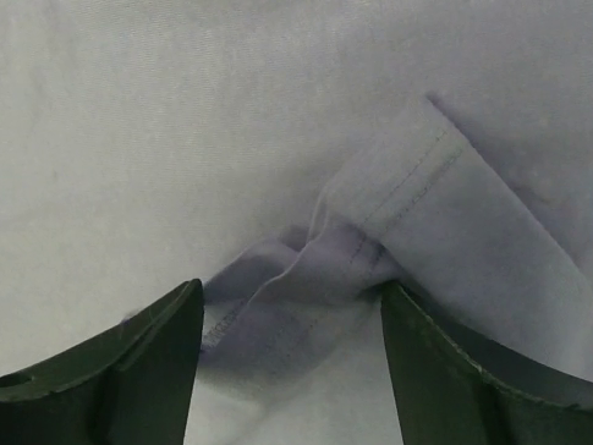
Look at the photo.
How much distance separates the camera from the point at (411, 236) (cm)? Maybe 14 cm.
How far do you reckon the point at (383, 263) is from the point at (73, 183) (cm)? 12 cm or so.
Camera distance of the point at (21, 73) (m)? The depth is 0.18 m.
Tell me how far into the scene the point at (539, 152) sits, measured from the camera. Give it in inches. About 5 in.
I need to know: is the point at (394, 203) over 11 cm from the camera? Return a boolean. True
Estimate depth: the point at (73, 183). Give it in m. That's 0.19 m.
